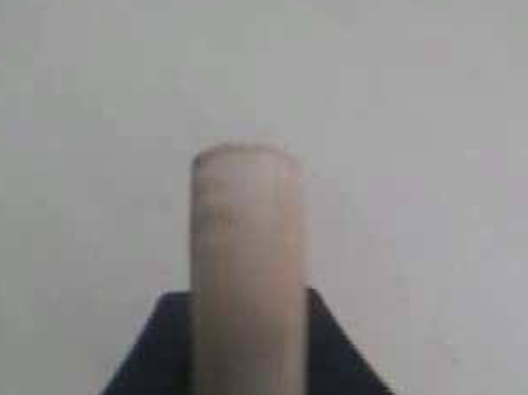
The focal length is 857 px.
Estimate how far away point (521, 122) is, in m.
0.50
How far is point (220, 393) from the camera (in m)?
0.09
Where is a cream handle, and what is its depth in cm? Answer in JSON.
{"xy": [246, 288], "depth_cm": 8.4}
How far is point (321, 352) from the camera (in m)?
0.10
